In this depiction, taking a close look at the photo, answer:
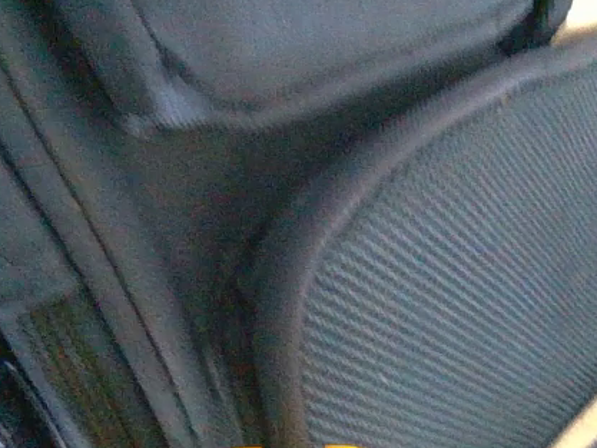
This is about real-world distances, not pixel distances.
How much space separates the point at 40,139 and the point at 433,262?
0.088 metres

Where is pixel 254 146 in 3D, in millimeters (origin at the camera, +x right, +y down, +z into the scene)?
(-9, -16, 118)

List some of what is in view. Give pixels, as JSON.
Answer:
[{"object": "mesh panel", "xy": [491, 309]}]

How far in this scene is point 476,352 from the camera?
148mm

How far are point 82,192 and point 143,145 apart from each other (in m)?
0.017

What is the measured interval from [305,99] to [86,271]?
0.184 ft

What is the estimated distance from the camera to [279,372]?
105mm

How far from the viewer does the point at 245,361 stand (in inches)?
4.46

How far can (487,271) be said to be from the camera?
147 mm

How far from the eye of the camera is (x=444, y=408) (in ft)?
0.464

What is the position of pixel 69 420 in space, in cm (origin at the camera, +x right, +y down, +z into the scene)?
(-4.0, 3.5, 9.5)

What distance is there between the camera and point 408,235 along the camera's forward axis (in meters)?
0.126

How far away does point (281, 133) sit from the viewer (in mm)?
124

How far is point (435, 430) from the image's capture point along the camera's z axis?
0.139 metres
